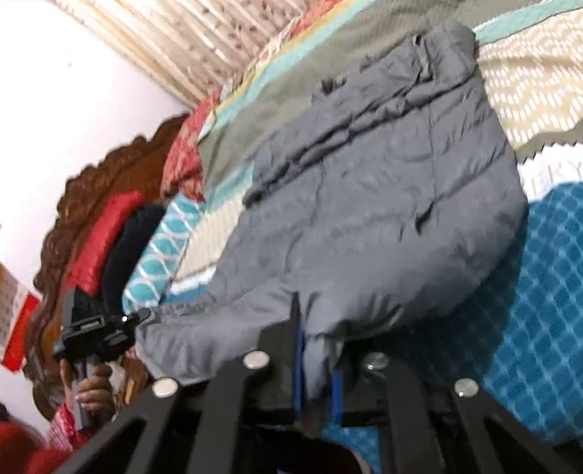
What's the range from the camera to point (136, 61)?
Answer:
145.7 cm
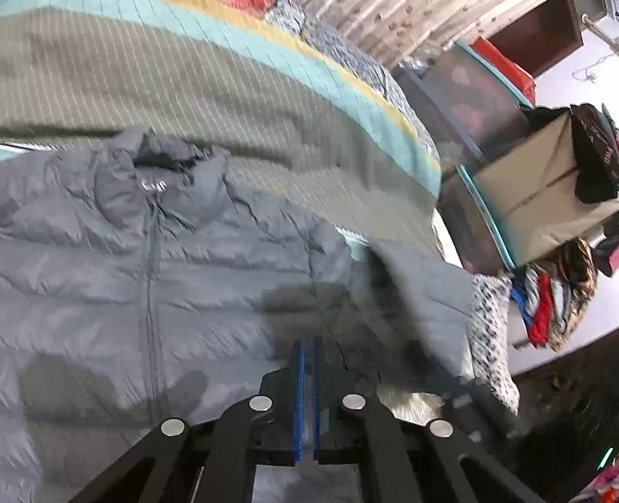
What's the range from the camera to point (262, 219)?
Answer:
32.7 cm
